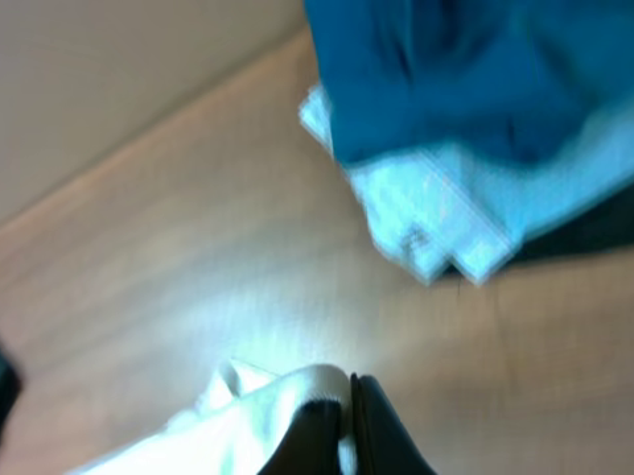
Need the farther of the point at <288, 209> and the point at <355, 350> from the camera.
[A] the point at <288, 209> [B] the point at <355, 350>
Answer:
A
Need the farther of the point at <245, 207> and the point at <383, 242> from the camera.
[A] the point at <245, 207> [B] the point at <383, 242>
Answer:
A
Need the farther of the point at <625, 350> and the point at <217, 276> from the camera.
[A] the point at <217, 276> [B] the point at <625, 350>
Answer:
A
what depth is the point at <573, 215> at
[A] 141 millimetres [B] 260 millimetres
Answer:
B
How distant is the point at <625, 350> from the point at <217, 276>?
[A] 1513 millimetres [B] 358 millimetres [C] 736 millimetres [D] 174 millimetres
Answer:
B
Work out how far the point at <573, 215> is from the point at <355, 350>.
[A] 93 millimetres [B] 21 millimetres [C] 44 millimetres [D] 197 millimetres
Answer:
D
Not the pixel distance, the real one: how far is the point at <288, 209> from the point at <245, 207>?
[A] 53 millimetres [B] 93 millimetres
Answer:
A
